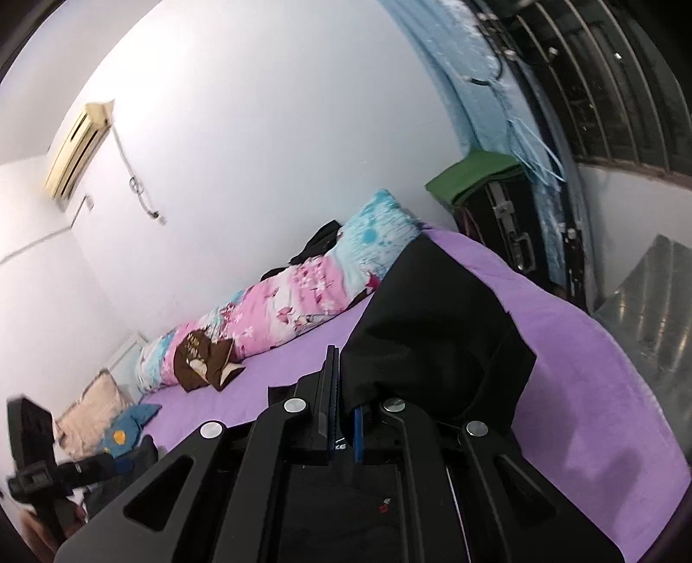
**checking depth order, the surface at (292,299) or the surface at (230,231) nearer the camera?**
surface at (292,299)

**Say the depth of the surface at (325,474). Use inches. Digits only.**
15.7

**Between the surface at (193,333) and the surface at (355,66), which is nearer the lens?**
surface at (355,66)

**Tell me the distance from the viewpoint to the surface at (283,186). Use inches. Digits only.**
47.8

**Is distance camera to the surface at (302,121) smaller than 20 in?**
no

